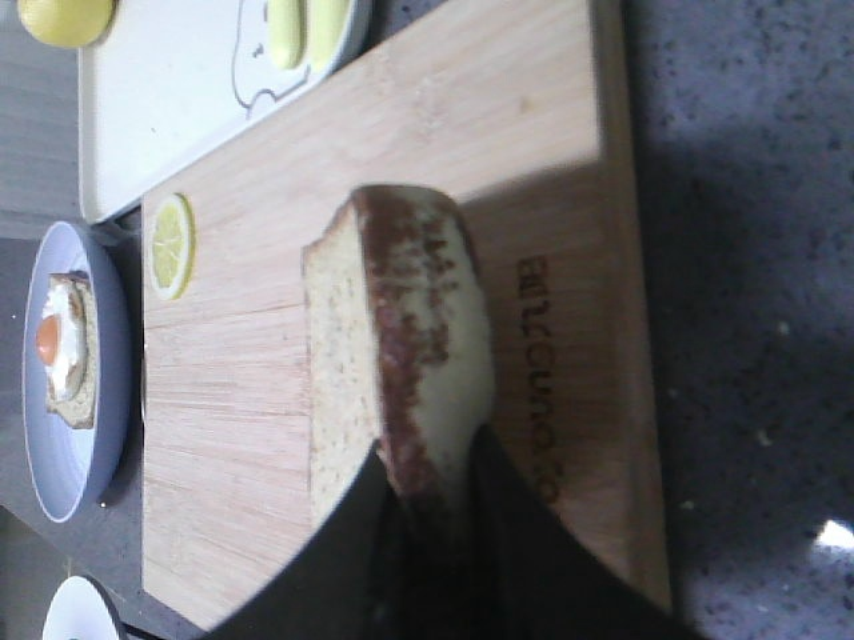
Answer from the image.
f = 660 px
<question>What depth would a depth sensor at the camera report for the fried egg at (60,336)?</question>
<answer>Approximately 48.2cm.</answer>
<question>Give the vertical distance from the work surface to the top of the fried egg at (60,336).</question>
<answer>Approximately 3.6cm.</answer>
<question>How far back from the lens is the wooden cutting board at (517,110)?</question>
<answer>Approximately 18.5cm.</answer>
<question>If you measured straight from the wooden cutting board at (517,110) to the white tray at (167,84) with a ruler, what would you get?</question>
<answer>Approximately 31.6cm.</answer>
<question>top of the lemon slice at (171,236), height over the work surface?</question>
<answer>Approximately 2.0cm.</answer>
